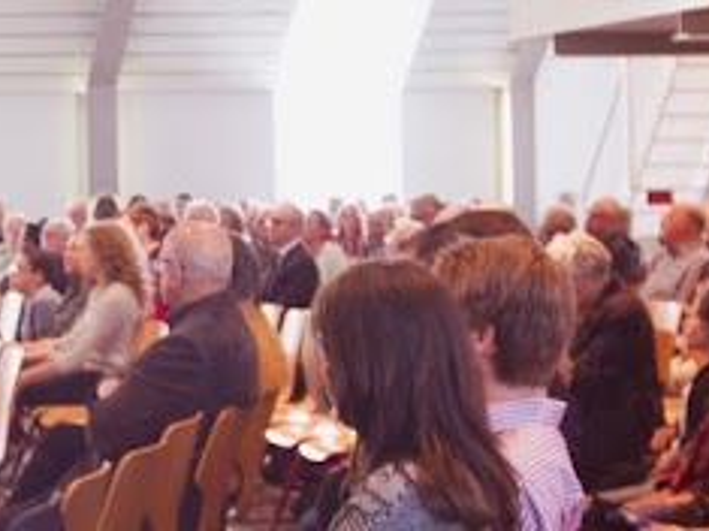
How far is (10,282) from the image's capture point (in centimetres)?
1340

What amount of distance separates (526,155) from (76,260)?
1298cm

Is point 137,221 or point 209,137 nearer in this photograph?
point 137,221

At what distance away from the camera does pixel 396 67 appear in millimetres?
22618

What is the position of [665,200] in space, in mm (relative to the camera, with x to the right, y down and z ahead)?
(1583, -332, 17167)

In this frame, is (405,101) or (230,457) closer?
(230,457)

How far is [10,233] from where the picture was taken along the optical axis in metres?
14.5

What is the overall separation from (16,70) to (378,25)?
2470mm

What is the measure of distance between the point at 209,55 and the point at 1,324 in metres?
9.71

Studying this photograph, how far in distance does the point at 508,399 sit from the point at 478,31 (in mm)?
18437

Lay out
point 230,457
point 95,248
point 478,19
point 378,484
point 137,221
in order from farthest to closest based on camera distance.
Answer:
point 478,19 → point 137,221 → point 95,248 → point 230,457 → point 378,484

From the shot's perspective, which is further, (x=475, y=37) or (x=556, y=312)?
(x=475, y=37)

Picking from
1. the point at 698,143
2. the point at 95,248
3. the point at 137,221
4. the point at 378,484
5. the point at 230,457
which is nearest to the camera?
the point at 378,484

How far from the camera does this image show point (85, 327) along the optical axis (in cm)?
850

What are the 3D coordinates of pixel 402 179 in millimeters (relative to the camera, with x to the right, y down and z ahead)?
(329, -593, 22936)

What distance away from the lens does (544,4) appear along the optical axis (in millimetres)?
14856

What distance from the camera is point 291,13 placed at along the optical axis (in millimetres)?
21379

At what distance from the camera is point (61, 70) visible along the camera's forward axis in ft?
71.8

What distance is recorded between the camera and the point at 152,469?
5.20 m

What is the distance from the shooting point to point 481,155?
2302 cm

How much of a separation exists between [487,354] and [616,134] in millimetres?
16209

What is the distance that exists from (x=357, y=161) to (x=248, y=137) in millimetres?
1024

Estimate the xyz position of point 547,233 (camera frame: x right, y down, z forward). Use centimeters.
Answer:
(66, -11, 1152)
